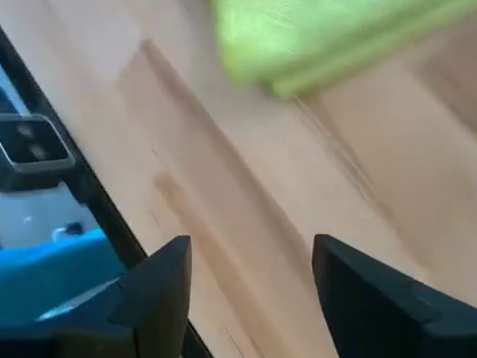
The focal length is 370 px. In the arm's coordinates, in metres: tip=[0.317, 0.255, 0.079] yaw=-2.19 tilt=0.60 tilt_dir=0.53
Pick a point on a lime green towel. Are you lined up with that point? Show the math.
Lime green towel: pixel (303, 31)
Spot straight below the gripper: (332, 207)
Offset right in the picture ≈ -0.015 m
Offset up in the picture ≈ 0.085 m
Picture right, in the arm's axes = (cos(yaw), sin(yaw)) = (cos(-2.19), sin(-2.19)) = (-0.580, -0.814)
Picture up, in the arm's axes = (-sin(yaw), cos(yaw)) = (0.814, -0.580)
Move = offset right × picture right + offset up × picture up = -0.015 × (-0.580, -0.814) + 0.085 × (0.814, -0.580) = (0.078, -0.037) m
New position = tip + move = (0.317, 0.255) + (0.078, -0.037) = (0.395, 0.218) m
Distance to move = √(0.078² + (-0.037)²) = 0.086 m
Lined up (within 0.02 m)? 0.086 ≥ 0.02, so no
